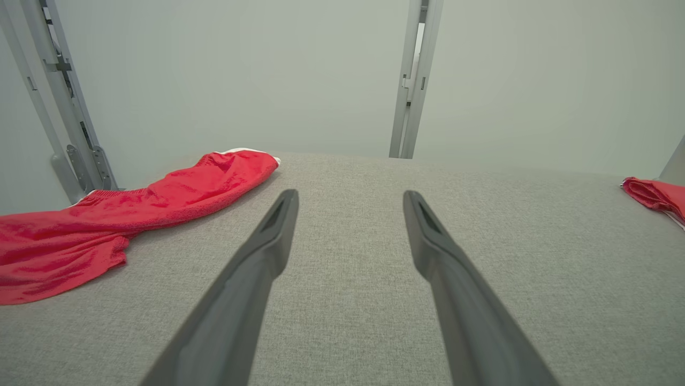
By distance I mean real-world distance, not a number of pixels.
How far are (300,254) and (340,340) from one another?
0.10 metres

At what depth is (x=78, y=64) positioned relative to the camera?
2.449 ft

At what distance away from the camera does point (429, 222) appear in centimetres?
9.1

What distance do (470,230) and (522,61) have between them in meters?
0.67

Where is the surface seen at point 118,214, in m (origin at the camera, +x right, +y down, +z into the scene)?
(-0.254, 0.035, 0.288)

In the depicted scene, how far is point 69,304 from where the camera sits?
21.8 cm

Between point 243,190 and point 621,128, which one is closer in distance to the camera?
point 243,190

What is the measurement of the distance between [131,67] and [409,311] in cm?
98.0

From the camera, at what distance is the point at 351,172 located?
448mm

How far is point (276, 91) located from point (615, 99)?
1.04 metres

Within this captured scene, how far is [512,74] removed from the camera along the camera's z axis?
0.74 metres

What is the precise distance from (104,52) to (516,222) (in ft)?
3.61

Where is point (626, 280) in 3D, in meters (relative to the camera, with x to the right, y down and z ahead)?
(0.310, 0.106, 0.266)

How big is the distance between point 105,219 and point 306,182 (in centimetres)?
24.7

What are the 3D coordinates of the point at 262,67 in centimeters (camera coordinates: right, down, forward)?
(-23.1, -33.8, 75.4)

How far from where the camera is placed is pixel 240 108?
0.81 metres

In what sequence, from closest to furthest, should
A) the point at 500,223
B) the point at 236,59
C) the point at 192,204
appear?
the point at 192,204 < the point at 500,223 < the point at 236,59

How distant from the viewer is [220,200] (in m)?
0.33

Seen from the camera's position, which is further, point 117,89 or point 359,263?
point 117,89

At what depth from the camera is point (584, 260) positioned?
287mm

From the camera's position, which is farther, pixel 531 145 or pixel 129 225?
pixel 531 145

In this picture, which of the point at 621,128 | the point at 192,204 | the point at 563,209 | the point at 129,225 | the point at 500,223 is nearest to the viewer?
the point at 129,225

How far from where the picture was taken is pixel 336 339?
20.9 cm
